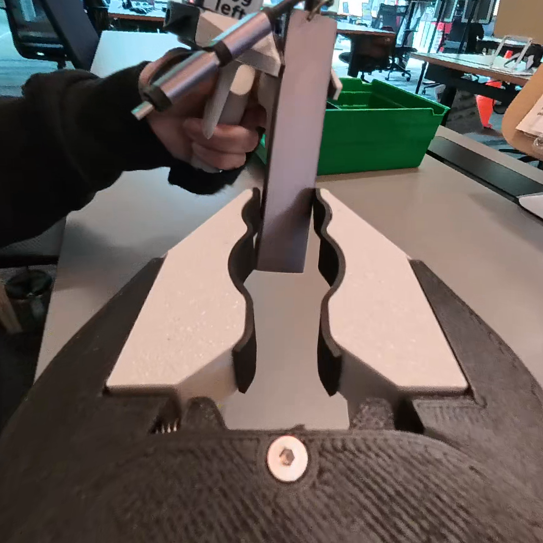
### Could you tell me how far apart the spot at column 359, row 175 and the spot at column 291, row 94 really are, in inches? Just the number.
16.4

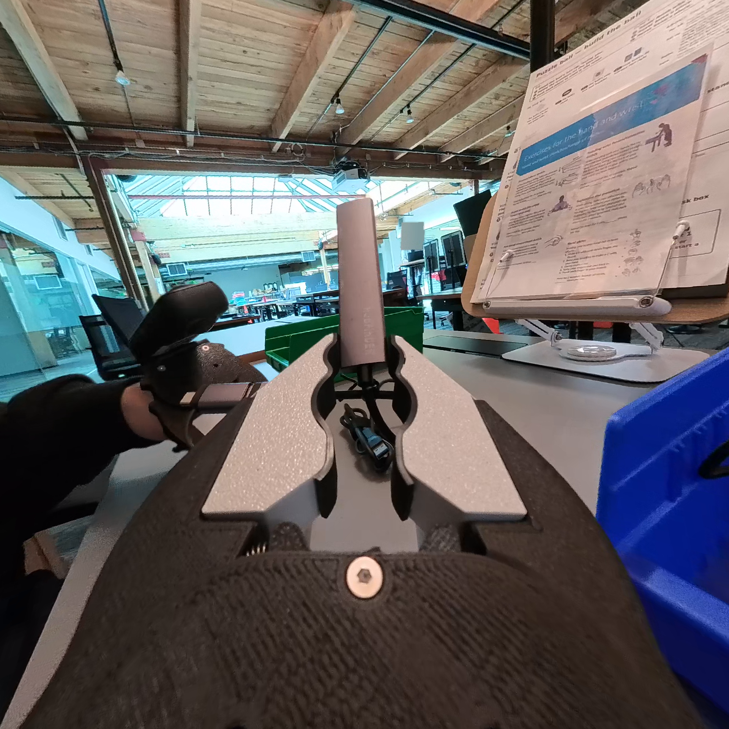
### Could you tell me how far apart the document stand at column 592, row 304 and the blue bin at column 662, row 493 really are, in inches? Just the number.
11.4

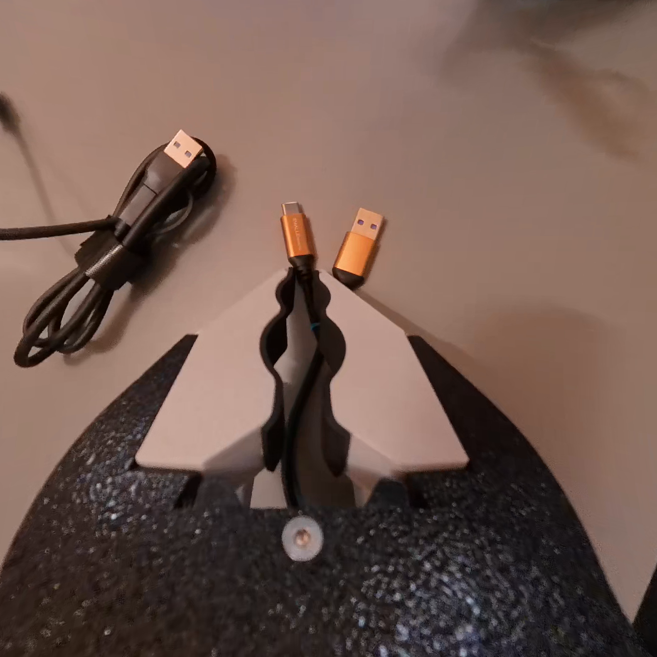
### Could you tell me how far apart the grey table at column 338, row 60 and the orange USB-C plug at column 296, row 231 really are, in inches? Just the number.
3.6

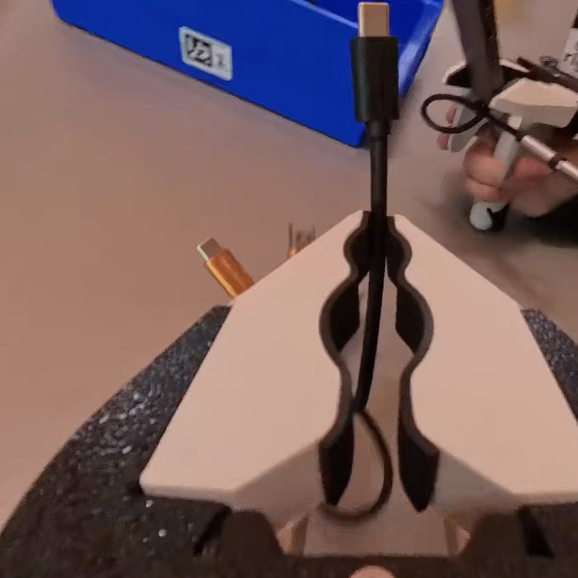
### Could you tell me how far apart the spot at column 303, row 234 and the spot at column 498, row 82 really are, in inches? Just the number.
6.4

